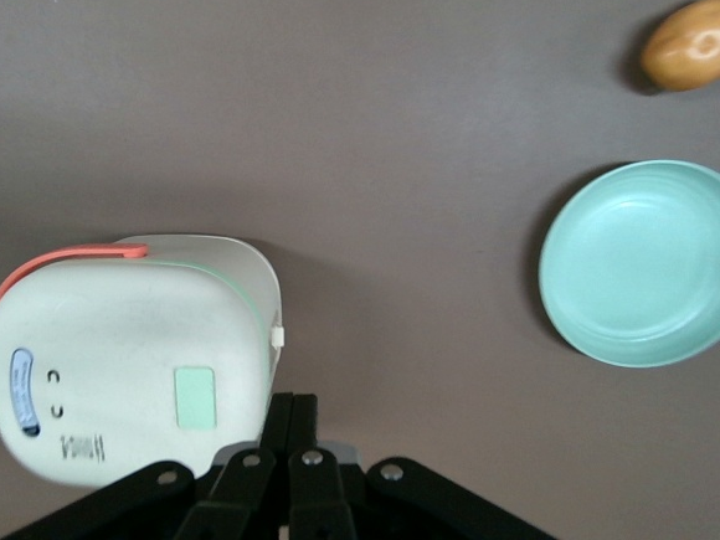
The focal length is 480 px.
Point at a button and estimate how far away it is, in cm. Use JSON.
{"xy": [195, 399], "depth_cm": 30.6}
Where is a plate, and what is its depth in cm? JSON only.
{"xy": [633, 261], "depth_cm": 45.3}
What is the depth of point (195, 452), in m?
0.315
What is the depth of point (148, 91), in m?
0.449
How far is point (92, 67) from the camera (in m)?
0.447
